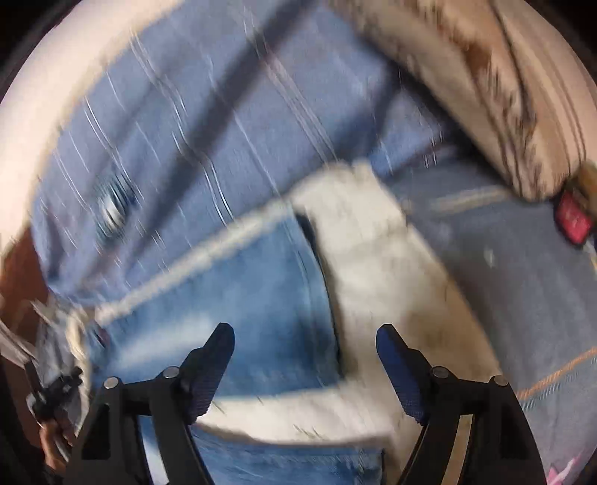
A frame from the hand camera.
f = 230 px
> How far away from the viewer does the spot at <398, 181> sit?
Maybe 25.5 centimeters.
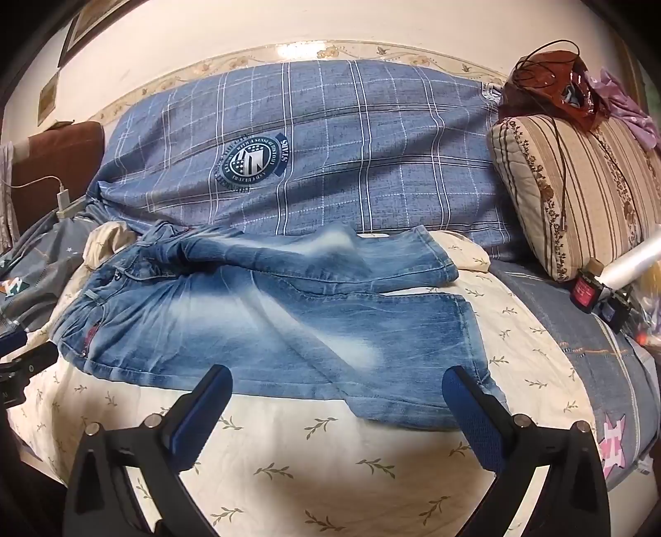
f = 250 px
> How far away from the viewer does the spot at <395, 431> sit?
Maybe 16.4 centimeters.
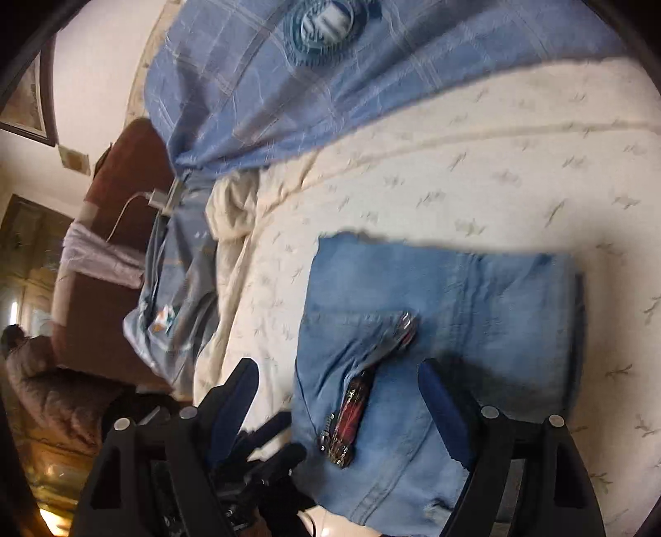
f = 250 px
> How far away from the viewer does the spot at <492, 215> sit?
Maybe 16.1 centimeters.
